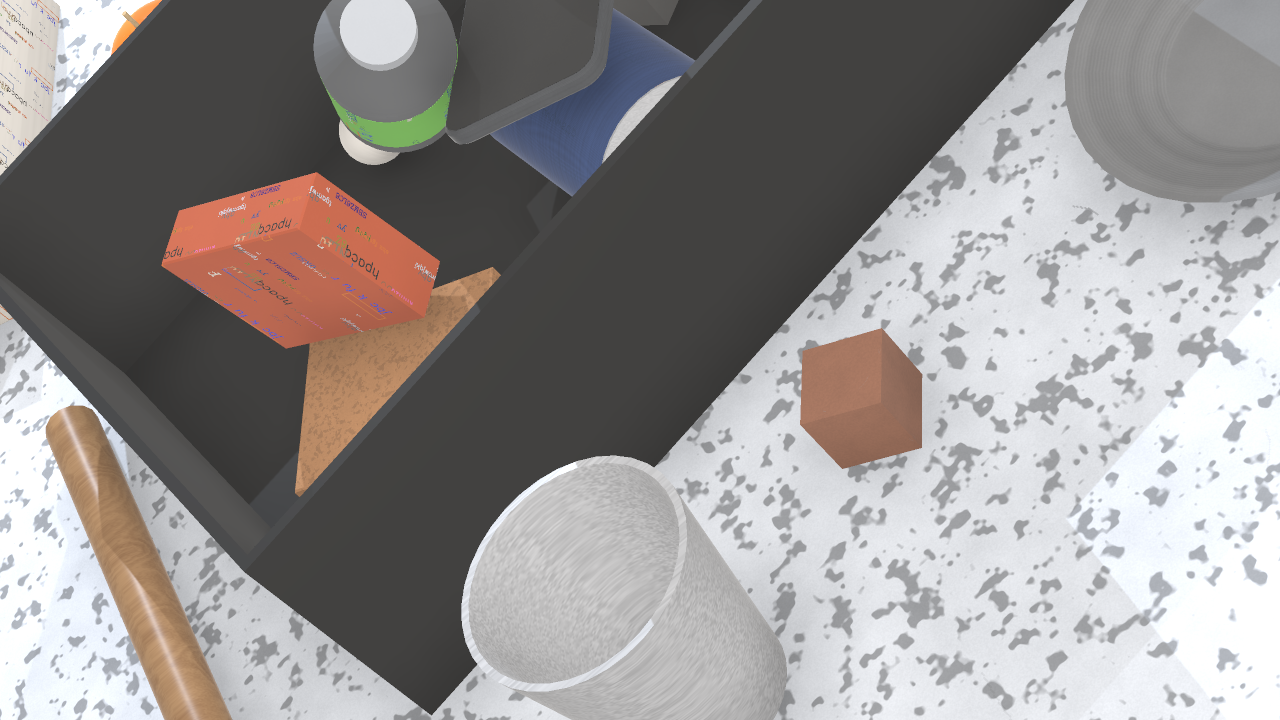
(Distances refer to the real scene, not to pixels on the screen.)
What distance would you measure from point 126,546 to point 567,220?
297mm

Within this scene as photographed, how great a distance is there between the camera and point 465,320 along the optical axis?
1058 millimetres

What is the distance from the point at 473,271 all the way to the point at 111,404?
0.180 meters

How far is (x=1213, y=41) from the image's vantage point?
109.7 centimetres

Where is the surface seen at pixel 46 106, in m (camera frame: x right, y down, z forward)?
(-0.305, -0.130, 1.493)

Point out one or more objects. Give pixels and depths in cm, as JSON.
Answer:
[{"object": "bottle", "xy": [388, 69], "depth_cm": 115.1}, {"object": "box", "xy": [301, 262], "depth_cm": 117.1}]

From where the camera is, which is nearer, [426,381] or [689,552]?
[689,552]

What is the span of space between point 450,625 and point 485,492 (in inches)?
2.26

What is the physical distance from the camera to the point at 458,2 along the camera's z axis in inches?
53.33

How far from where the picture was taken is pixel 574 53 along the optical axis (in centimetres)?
114.5

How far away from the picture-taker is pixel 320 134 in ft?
4.412

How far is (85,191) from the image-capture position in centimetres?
128.9

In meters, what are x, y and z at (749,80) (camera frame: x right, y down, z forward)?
(0.041, -0.104, 1.078)

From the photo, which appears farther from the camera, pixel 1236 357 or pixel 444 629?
pixel 444 629

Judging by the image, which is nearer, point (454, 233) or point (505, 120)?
point (505, 120)

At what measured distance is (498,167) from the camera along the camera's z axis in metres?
1.280

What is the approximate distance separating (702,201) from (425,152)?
10.00 inches

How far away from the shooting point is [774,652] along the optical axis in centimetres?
104.1
